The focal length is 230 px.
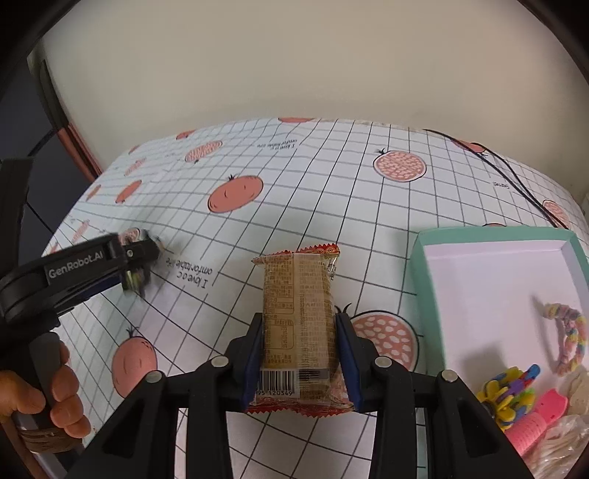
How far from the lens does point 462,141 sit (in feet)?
0.799

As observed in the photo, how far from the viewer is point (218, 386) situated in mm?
66

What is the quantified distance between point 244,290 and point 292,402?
0.101 metres

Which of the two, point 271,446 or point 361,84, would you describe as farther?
point 361,84

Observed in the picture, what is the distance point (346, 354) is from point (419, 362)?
0.228 feet

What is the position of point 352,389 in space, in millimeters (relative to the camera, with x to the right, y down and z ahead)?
(20, 49, 74)

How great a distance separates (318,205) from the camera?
0.211 m

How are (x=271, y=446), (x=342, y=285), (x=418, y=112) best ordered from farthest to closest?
(x=418, y=112) → (x=342, y=285) → (x=271, y=446)

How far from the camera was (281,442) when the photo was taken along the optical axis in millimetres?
106

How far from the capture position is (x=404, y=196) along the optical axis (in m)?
0.200

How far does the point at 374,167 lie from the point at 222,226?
17.9 cm

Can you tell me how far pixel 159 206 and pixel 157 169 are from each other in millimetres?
153

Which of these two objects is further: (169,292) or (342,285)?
(169,292)

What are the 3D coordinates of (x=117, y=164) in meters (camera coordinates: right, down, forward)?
(-0.583, -0.307, 0.506)

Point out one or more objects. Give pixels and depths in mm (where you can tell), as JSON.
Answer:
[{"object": "tan snack packet", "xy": [298, 313], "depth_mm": 110}, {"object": "teal box", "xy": [431, 295], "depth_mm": 116}, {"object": "multicoloured plastic toy", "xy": [510, 391]}]

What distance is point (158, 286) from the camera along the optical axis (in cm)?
19.2

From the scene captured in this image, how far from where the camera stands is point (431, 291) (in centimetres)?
11.6

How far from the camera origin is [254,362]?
3.32 inches
